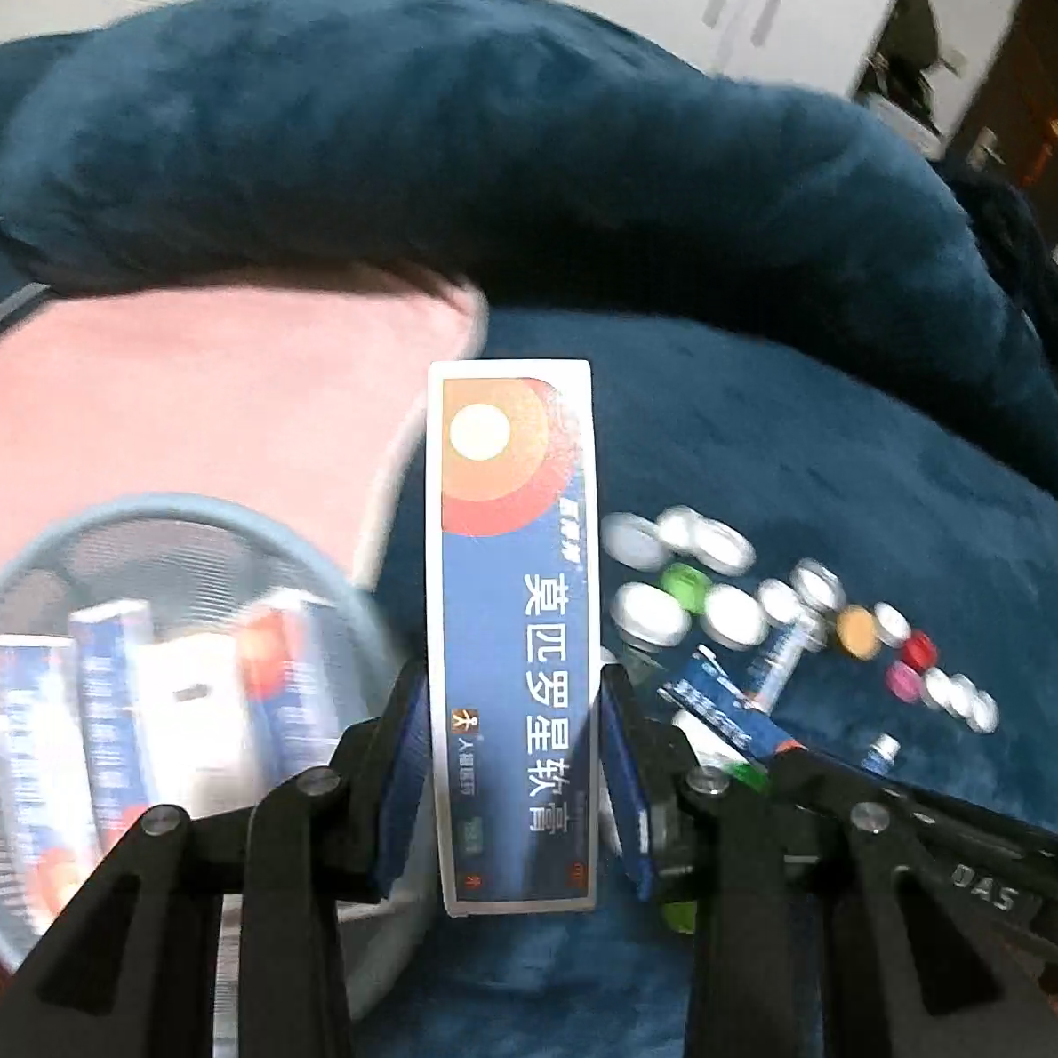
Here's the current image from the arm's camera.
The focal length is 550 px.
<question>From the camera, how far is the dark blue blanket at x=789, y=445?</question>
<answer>47 cm</answer>
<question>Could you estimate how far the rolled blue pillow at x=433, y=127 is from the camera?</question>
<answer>33 cm</answer>
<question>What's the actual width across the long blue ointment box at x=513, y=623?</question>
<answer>3 cm</answer>
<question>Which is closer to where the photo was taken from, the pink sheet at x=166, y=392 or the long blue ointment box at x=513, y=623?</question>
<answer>the long blue ointment box</answer>
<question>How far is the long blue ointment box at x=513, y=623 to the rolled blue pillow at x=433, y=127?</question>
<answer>41 cm</answer>
